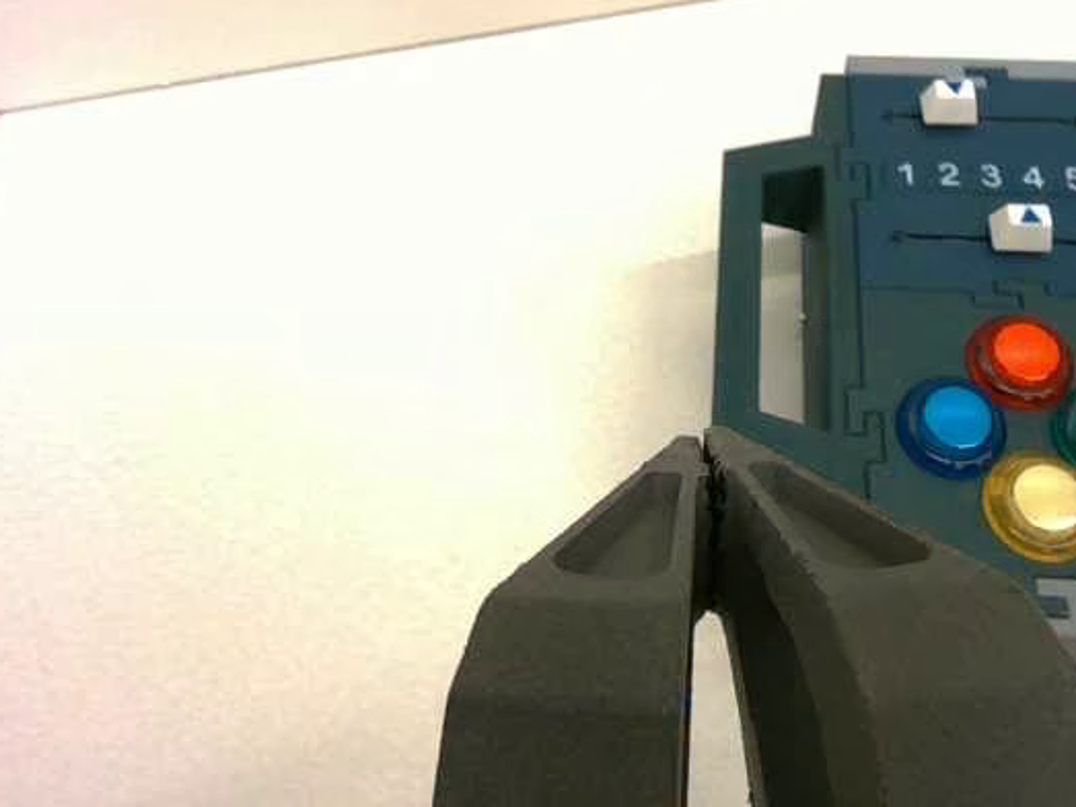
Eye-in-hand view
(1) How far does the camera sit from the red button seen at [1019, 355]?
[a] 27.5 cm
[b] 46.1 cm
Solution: [a] 27.5 cm
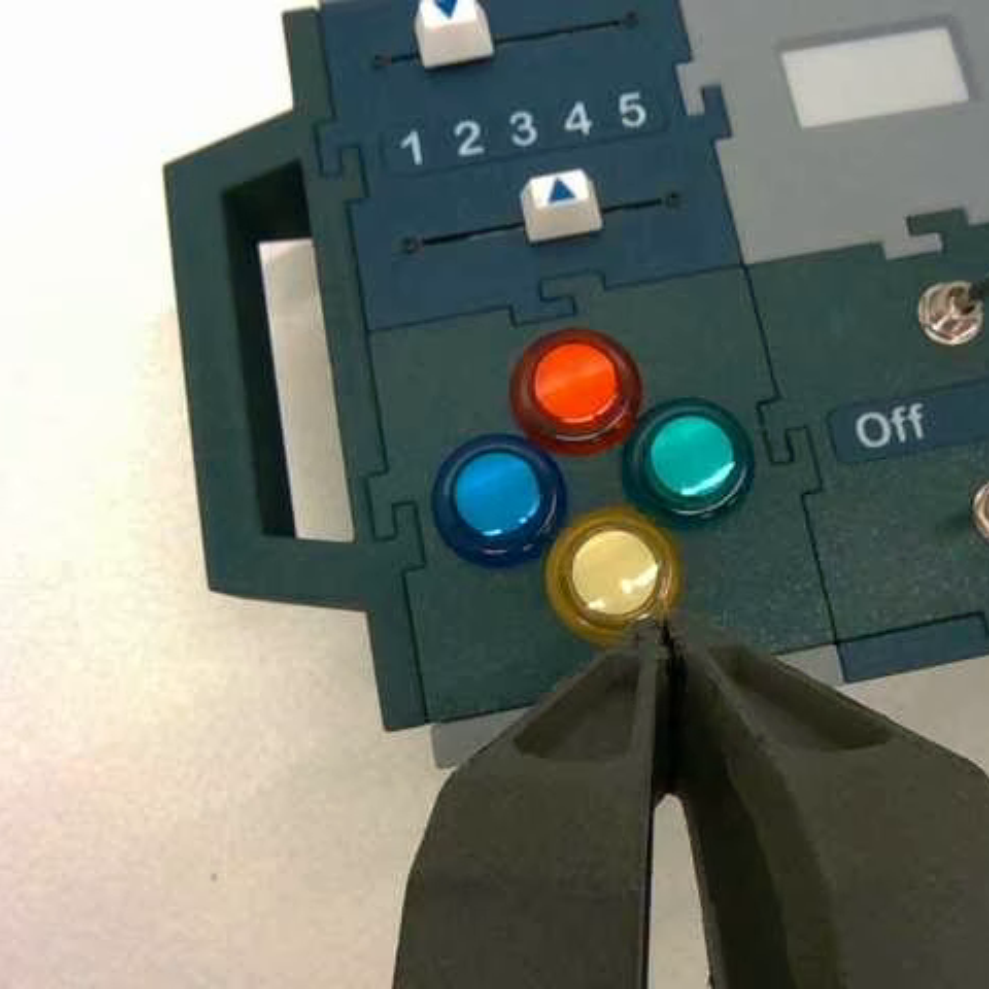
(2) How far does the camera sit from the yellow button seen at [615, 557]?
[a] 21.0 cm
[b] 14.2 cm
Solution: [a] 21.0 cm
